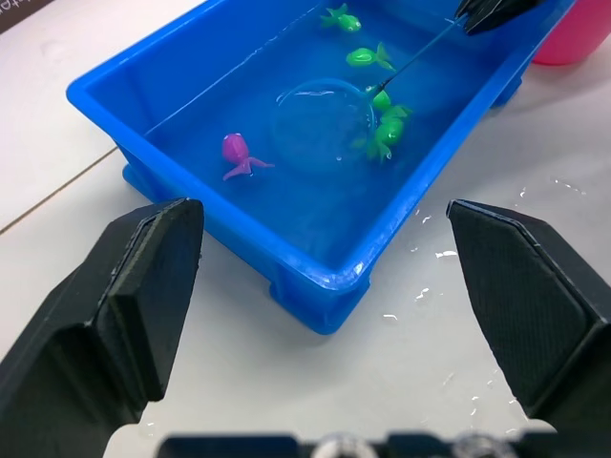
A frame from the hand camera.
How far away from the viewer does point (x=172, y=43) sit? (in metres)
Depth: 0.242m.

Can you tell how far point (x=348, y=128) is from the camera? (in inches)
The depth is 10.8in.

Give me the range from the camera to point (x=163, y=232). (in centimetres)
7.1cm from the camera.

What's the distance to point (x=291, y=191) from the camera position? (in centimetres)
Depth: 25.3cm.

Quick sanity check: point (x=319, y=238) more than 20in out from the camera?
no

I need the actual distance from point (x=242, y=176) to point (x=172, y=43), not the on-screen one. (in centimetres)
About 9.6cm, straight-line.

